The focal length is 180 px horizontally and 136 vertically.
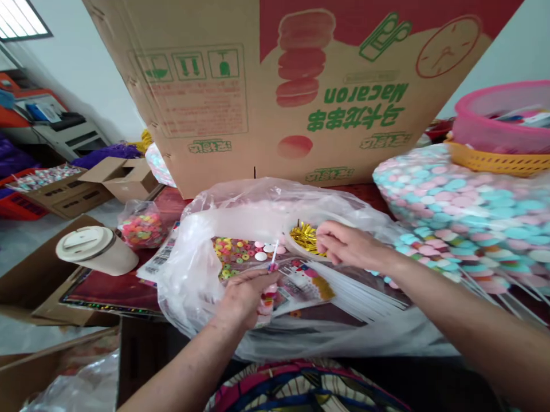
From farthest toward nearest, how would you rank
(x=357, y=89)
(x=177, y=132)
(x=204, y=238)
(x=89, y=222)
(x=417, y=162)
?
(x=89, y=222), (x=417, y=162), (x=357, y=89), (x=177, y=132), (x=204, y=238)

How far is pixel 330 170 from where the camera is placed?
2.050 feet

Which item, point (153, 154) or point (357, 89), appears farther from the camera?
point (153, 154)

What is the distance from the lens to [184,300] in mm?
235

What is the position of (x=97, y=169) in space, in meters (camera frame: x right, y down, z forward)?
(-1.380, -0.379, 1.203)

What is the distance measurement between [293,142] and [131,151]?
1.961m

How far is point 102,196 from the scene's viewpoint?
1339mm

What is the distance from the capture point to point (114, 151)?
5.131 ft

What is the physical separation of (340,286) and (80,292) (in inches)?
20.92

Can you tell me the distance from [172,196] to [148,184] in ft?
2.808

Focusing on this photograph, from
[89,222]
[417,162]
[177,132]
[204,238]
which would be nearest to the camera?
[204,238]

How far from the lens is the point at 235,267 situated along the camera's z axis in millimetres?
390

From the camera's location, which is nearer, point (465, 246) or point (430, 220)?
point (465, 246)

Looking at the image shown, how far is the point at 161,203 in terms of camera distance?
55.1 centimetres

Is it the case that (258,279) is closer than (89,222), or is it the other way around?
(258,279)

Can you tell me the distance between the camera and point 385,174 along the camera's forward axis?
1.839 feet

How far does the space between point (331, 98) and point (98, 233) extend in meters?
0.599

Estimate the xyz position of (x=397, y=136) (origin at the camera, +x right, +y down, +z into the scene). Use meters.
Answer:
(0.326, -0.253, 0.573)

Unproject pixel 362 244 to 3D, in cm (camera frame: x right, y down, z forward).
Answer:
(11.0, 6.7, 26.1)

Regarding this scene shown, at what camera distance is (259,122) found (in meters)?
0.430

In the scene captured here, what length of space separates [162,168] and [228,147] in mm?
272

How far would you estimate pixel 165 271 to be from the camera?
21.7cm

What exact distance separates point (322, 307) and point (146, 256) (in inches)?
15.93
